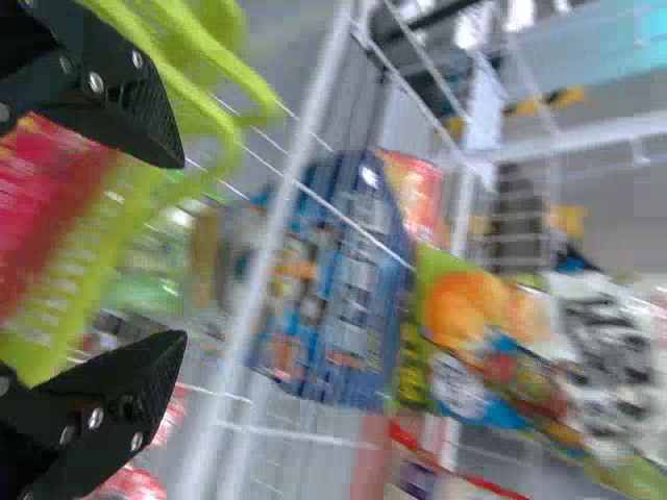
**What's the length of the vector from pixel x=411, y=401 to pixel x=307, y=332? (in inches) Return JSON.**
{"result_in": 4.6}

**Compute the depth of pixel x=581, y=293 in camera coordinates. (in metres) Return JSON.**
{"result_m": 0.311}

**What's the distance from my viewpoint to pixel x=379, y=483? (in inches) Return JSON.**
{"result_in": 12.5}

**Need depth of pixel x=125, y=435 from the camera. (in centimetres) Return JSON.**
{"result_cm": 12.0}

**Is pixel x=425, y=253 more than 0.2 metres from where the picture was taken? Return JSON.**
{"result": true}

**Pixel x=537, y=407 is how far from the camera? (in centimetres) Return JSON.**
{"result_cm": 30.5}

